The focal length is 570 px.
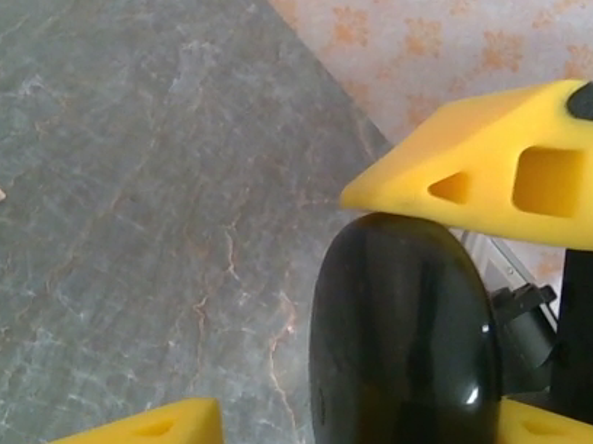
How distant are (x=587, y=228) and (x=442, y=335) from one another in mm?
32

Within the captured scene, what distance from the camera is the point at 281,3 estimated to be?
726 mm

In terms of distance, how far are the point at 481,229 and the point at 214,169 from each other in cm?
41.0

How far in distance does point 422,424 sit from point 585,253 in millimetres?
96

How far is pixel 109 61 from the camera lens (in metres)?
0.46

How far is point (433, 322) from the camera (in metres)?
0.07

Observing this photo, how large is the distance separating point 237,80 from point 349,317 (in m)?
0.51

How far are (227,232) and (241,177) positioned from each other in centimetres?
6.3

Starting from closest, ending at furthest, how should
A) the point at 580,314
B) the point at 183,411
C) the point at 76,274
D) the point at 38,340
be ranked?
the point at 183,411
the point at 580,314
the point at 38,340
the point at 76,274

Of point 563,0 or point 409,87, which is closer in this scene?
point 563,0

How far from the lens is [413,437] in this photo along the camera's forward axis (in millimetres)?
68

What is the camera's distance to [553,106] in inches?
3.26

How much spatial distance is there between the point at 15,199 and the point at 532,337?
1.188 feet

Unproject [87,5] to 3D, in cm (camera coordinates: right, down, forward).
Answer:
(-17.1, -17.9, 47.8)

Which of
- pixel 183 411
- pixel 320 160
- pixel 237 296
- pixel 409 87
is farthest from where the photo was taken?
pixel 409 87

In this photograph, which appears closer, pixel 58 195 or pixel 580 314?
pixel 580 314

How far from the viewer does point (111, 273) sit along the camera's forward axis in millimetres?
376

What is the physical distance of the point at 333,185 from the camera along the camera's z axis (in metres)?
0.58

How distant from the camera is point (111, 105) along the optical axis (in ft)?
1.45

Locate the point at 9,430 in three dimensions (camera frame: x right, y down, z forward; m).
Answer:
(-0.144, 0.105, 0.298)

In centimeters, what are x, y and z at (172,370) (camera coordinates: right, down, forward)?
(-7.8, 9.5, 37.0)

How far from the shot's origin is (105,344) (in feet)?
1.15

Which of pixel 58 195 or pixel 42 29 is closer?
pixel 58 195
